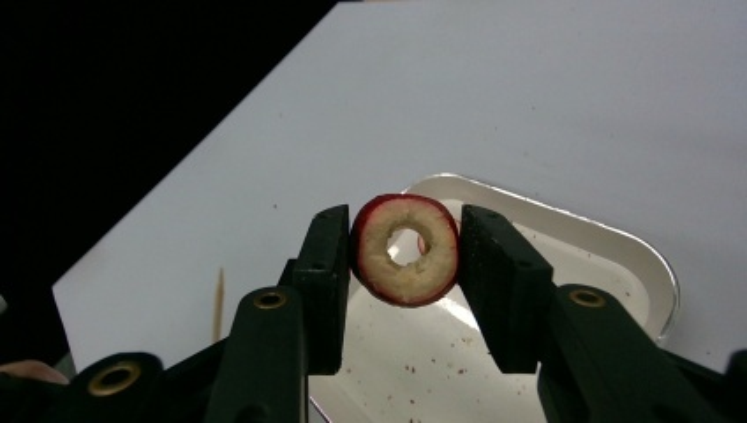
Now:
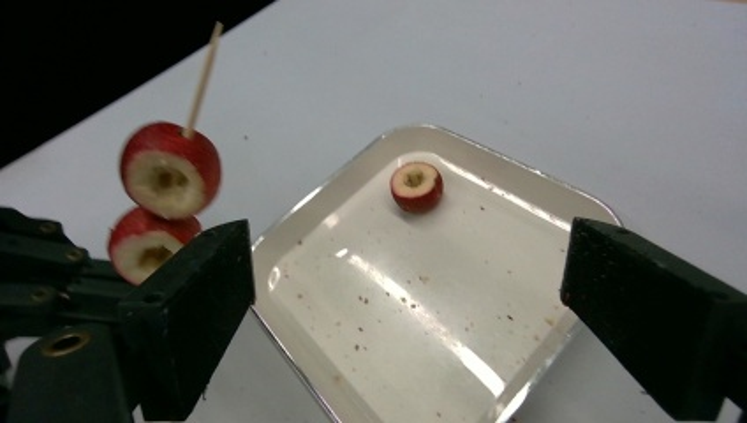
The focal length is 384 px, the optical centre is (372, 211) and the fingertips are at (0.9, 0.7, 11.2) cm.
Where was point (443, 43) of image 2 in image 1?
[448, 77]
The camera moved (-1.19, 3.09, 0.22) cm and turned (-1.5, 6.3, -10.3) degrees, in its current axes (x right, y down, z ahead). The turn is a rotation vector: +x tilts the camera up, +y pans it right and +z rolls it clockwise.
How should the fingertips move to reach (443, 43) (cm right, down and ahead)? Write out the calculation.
Match in image 1: (448, 77)
Lens distortion: small
Without the rotation = (448, 77) rotated by (1.5, -6.3, 10.3) degrees = (429, 80)
Parallax in y = 80 - 43 = 37 px
Pixels from centre = 80 - 211 = -131 px
Depth = (focal length · move down - pixels from centre · move ahead) / parallax = (384 · 3.09 - (-131) · 0.22) / 37 = (1186.56 - (-28.82)) / 37 = 1215.38 / 37 = 32.8 cm
Right of the camera = (x - centre x) · depth / focal length = (443 - 372) · 32.8 / 384 = 6.1 cm
Down from the camera = (y - centre y) · depth / focal length = (43 - 211) · 32.8 / 384 = -14.3 cm
Offset = (right, down, depth) - fingertips = (6.1, -14.3, 32.8) - (0.9, 0.7, 11.2) = (5.2, -15.0, 21.6) cm
Would the fingertips close on that exact spot? no
